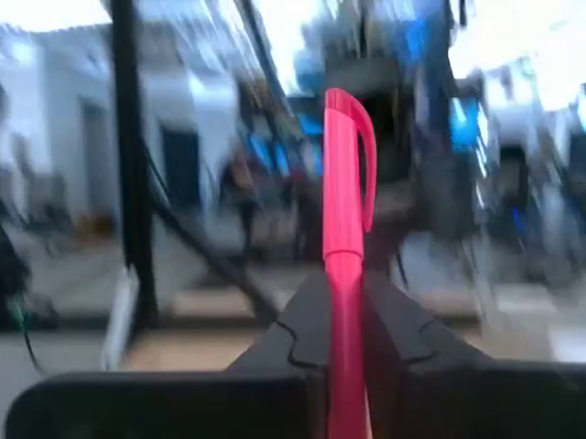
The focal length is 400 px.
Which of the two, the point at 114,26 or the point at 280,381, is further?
the point at 114,26

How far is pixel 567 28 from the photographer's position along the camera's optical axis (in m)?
3.545

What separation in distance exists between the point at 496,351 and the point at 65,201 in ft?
15.530

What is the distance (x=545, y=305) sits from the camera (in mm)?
614

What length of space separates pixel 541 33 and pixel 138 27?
415.9cm

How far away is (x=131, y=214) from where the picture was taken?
0.600 metres

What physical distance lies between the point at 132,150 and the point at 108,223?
438.6cm

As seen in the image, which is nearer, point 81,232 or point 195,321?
point 195,321

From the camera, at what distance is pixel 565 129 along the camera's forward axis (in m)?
3.666

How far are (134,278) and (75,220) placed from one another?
440.1cm

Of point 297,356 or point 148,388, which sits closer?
point 148,388

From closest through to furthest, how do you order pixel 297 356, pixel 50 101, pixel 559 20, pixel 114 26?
1. pixel 297 356
2. pixel 114 26
3. pixel 559 20
4. pixel 50 101

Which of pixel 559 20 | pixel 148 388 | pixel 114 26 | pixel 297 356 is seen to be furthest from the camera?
pixel 559 20

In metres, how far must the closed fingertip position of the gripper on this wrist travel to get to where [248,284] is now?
0.537

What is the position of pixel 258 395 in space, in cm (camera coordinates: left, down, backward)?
(0.3, 1.6, -3.5)

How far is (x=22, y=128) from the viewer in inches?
164.13

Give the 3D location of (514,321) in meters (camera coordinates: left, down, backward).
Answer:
(-0.283, 0.130, -0.496)

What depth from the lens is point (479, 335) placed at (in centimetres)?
61.3

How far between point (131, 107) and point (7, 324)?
404mm

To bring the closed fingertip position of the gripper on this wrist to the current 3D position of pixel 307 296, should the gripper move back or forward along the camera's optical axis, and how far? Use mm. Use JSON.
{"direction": "back", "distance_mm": 22}

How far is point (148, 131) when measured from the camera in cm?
60.5

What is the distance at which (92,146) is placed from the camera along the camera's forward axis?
4437 millimetres

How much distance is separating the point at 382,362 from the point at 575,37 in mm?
4647

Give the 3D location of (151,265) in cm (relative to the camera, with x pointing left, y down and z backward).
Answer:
(21.8, 7.1, -62.0)

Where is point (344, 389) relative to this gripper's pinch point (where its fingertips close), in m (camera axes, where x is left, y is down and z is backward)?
(0.002, 0.016, 0.028)

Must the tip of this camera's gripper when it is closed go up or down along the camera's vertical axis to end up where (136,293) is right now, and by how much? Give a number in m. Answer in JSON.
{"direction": "down", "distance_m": 0.093}

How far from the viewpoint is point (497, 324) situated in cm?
53.6
